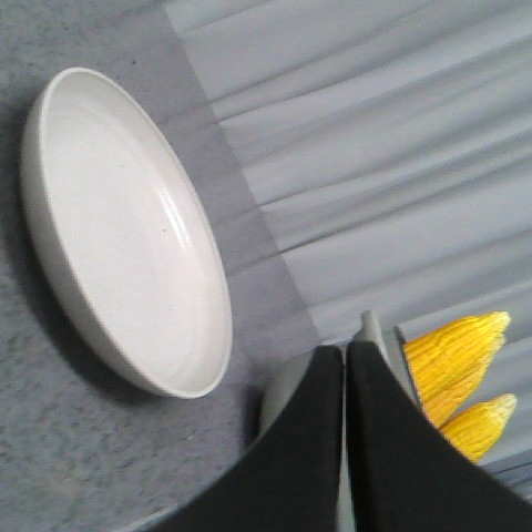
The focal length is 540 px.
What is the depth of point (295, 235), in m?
0.822
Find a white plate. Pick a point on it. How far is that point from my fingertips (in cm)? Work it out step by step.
Where the fingertips would meet: pixel (341, 384), depth ≈ 12.0 cm
White plate: pixel (124, 241), depth ≈ 31.3 cm
Ahead = object depth - fingertip depth = 31.3 - 12.0 = 19.3 cm
Right of the fingertips ≈ -12.3 cm
Down from the fingertips ≈ -3.5 cm
Distance = √(ahead² + right² + down²) = √(19.3² + (-12.3)² + (-3.5)²) = 23.2 cm
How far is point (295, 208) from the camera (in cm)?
78.2
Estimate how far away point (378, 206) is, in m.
0.817
